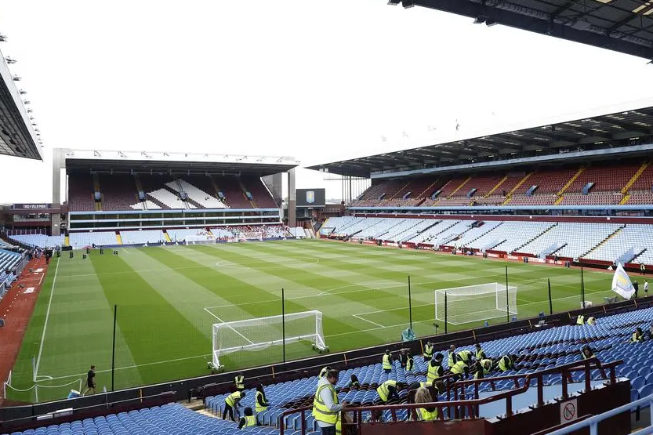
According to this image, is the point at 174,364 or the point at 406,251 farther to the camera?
the point at 406,251

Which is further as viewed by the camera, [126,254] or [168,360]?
[126,254]

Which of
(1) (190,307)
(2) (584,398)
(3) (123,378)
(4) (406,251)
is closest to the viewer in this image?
(2) (584,398)

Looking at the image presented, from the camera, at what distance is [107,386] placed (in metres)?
17.2

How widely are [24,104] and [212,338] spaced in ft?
58.8

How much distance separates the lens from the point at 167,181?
80.6m

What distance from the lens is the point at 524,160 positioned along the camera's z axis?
53170 mm

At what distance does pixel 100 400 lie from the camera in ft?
51.4

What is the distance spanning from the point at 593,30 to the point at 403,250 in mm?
42506

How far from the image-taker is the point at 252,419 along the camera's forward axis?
11713 millimetres

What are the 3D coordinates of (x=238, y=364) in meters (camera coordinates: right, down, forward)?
(-3.03, 5.14, 18.77)

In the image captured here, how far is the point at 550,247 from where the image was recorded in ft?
142

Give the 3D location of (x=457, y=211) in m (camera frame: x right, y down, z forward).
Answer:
(16.19, -0.83, 61.81)

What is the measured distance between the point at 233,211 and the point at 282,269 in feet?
128

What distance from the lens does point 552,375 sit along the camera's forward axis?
35.4 ft

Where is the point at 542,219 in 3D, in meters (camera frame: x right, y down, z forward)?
(21.82, 0.14, 50.14)

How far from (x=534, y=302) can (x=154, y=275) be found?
89.0 feet

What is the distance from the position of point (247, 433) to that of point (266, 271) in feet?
100

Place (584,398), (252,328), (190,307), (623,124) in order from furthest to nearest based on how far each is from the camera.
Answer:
1. (623,124)
2. (190,307)
3. (252,328)
4. (584,398)

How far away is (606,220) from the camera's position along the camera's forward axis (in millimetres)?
44162

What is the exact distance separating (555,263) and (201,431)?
36688 millimetres

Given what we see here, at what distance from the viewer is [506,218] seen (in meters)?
54.4

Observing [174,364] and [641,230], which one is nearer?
[174,364]
